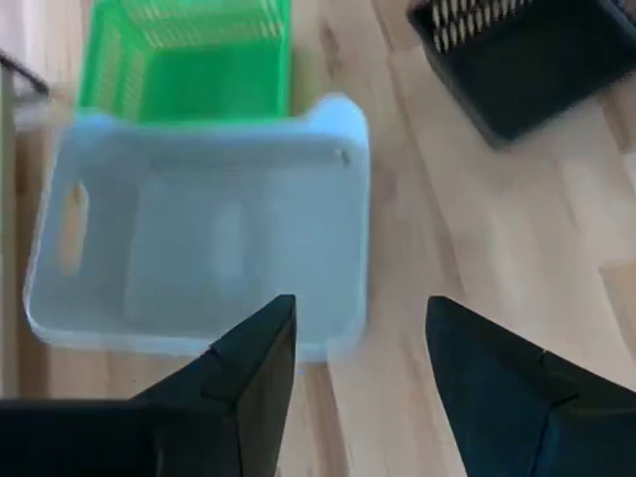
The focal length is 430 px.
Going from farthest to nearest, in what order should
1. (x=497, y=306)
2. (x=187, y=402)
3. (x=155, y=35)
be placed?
(x=155, y=35), (x=497, y=306), (x=187, y=402)

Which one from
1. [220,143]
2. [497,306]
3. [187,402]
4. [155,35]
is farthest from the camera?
[155,35]

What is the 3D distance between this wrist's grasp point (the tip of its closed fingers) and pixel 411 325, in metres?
0.18

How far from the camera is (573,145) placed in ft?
0.93

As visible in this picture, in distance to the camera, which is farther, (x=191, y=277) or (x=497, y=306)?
(x=191, y=277)

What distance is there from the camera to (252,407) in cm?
6.5

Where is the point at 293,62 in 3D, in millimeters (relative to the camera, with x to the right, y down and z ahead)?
(-19, -138, 338)

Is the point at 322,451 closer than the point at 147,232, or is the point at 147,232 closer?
the point at 322,451

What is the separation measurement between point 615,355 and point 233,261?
0.831ft

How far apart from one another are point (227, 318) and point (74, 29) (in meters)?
0.30

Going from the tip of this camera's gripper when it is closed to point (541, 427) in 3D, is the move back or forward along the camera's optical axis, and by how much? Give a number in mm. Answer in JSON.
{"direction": "back", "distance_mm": 50}

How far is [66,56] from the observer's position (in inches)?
15.16

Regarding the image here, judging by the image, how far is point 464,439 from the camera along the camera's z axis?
84mm

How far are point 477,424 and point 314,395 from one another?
0.709 feet

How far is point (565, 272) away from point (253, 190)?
0.22 metres

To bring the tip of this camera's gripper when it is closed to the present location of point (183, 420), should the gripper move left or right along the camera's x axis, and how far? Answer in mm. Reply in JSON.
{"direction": "left", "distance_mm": 26}

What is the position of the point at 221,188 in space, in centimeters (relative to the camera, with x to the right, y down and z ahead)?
(-7.2, -3.7, 32.5)

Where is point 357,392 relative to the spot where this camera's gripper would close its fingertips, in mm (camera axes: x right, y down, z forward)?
(12, 80, 166)

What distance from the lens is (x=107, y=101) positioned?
32.7 centimetres

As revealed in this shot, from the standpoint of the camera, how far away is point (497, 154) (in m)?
0.29

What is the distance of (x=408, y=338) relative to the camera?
277 millimetres

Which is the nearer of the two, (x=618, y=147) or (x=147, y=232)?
(x=618, y=147)

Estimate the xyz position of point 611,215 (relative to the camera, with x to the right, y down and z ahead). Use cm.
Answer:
(18.9, -1.5, 26.9)

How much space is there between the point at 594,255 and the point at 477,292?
0.08 metres

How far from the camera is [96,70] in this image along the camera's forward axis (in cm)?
31.8

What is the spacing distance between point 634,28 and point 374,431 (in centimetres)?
32.3

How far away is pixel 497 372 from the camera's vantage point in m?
0.07
